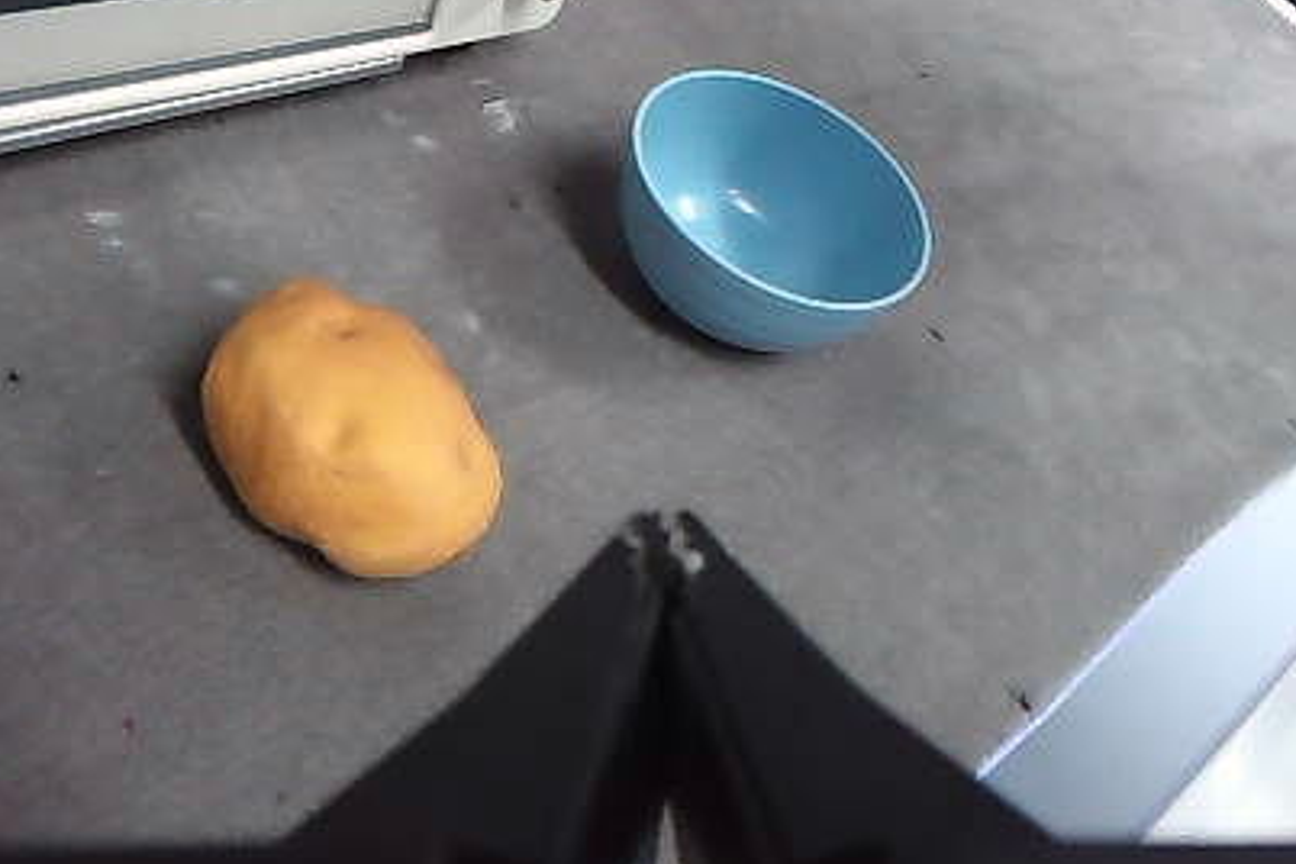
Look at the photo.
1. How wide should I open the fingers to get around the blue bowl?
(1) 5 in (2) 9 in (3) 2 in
(1)
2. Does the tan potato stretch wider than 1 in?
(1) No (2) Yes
(2)
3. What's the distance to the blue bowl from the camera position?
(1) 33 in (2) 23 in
(2)
